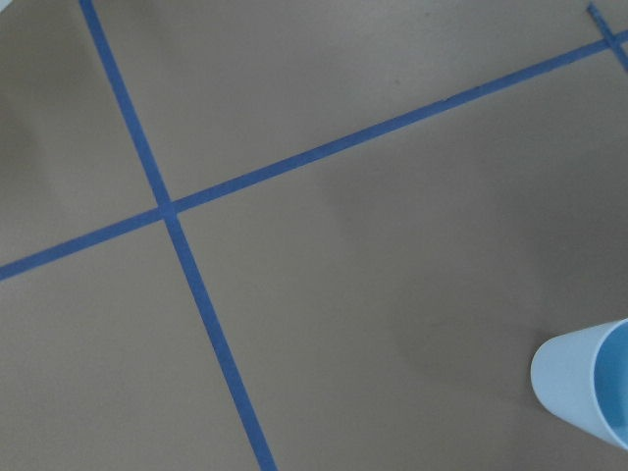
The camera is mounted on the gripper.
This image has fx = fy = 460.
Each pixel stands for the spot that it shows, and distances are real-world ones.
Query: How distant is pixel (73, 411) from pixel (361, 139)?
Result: around 27.7 centimeters
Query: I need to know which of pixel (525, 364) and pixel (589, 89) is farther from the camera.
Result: pixel (589, 89)
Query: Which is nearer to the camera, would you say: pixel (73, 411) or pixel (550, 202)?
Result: pixel (73, 411)
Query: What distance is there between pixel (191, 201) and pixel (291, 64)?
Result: around 13.6 centimeters
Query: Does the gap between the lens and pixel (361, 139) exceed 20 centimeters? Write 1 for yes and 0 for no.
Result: 1
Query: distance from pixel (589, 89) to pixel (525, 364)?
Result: around 23.4 centimeters
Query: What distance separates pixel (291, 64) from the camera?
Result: around 36.4 centimeters
